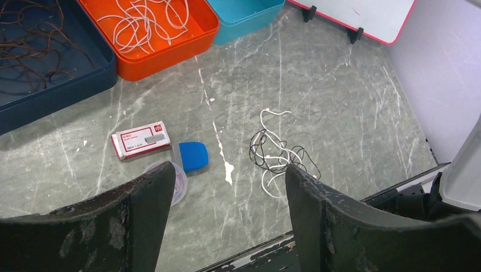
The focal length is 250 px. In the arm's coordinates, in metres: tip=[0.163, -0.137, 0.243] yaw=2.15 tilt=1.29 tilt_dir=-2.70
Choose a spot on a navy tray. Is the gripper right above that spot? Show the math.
Navy tray: at (25, 105)
Where the gripper would land: (165, 203)
Gap right in the picture ≈ -0.174 m
Gap up in the picture ≈ 0.095 m
Picture right, in the arm's axes = (cos(yaw), sin(yaw)) = (cos(2.15), sin(2.15)) = (-0.547, 0.837)
Picture up, in the arm's axes = (-sin(yaw), cos(yaw)) = (-0.837, -0.547)
Move = gap right × picture right + gap up × picture up = -0.174 × (-0.547, 0.837) + 0.095 × (-0.837, -0.547) = (0.016, -0.198) m
Target = tip + move = (0.163, -0.137) + (0.016, -0.198) = (0.179, -0.335) m
Length of the move = √(0.016² + (-0.198)²) = 0.199 m
Lined up (within 0.02 m)? 0.199 ≥ 0.02, so no
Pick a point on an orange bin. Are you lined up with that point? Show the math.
Orange bin: at (139, 64)
Where the gripper would land: (165, 203)
Gap right in the picture ≈ -0.066 m
Gap up in the picture ≈ 0.186 m
Picture right, in the arm's axes = (cos(yaw), sin(yaw)) = (cos(2.15), sin(2.15)) = (-0.547, 0.837)
Picture up, in the arm's axes = (-sin(yaw), cos(yaw)) = (-0.837, -0.547)
Move = gap right × picture right + gap up × picture up = -0.066 × (-0.547, 0.837) + 0.186 × (-0.837, -0.547) = (-0.120, -0.157) m
Target = tip + move = (0.163, -0.137) + (-0.120, -0.157) = (0.043, -0.294) m
Length of the move = √((-0.120)² + (-0.157)²) = 0.198 m
Lined up (within 0.02 m)? 0.198 ≥ 0.02, so no
